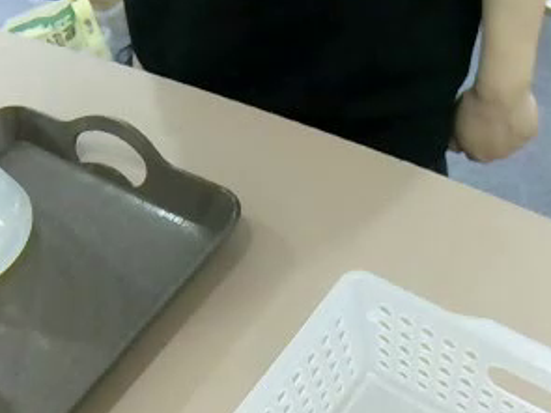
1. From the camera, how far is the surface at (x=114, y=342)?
40.8 cm
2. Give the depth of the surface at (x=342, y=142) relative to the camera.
50.4 cm
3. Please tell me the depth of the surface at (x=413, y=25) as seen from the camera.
53.5 cm
